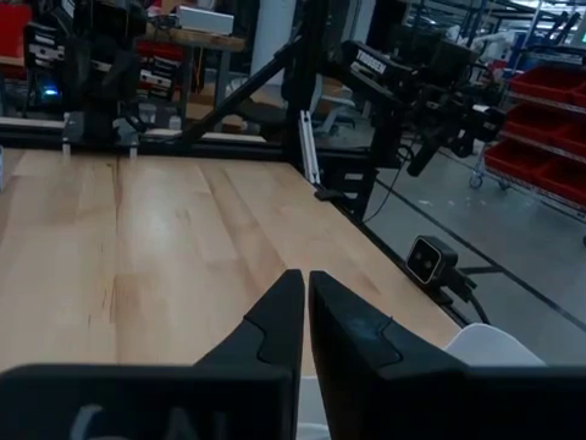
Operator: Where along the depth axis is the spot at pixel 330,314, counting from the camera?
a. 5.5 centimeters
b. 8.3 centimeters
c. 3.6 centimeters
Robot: b
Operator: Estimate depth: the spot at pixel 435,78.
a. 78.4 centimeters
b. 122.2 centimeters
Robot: a
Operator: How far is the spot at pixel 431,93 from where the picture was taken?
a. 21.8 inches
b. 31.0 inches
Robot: b
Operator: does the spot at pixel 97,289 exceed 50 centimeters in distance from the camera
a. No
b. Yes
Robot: a
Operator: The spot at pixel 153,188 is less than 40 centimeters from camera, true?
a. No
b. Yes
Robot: a
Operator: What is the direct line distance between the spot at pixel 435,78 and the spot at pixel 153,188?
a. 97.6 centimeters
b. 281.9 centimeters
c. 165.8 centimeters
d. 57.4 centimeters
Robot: d
